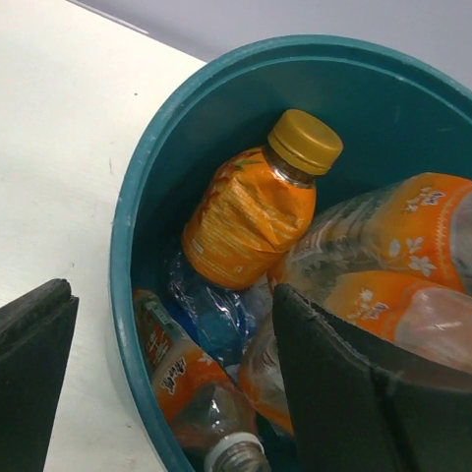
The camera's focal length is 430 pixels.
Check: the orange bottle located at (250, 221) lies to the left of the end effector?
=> No.
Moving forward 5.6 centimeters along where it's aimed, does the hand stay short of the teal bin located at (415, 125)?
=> Yes.
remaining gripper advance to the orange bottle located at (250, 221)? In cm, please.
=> 8.7 centimeters.
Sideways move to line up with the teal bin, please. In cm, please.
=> Right by 13.7 centimeters.
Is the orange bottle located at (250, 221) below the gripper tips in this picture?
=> No.
